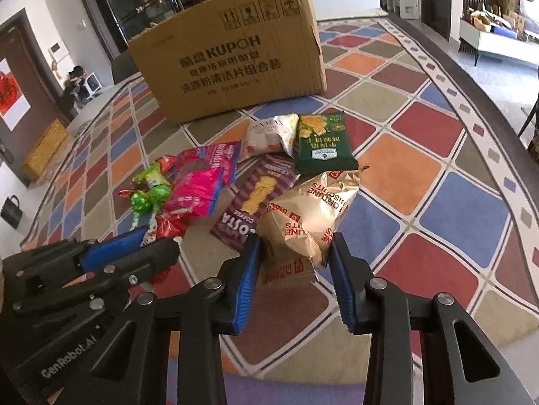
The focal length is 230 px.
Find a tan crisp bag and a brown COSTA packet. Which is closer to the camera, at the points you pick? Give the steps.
Tan crisp bag: at (298, 224), depth ≈ 10.2 cm
Brown COSTA packet: at (273, 176), depth ≈ 20.2 cm
Comparison: 10.2 < 20.2
Answer: tan crisp bag
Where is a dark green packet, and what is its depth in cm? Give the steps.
Location: (323, 143)
Opposite edges: (297, 145), (349, 141)
Apparent span = √((349 − 297)² + (145 − 141)²) = 52 px
Real span ≈ 4.6 cm
Depth = focal length × real span ÷ apparent span = 230 × 4.6 ÷ 52 = 20.3 cm
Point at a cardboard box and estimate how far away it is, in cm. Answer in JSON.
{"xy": [248, 46], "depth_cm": 22.7}
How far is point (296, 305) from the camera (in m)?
0.134
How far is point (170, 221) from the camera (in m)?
0.182
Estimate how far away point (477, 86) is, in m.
0.238
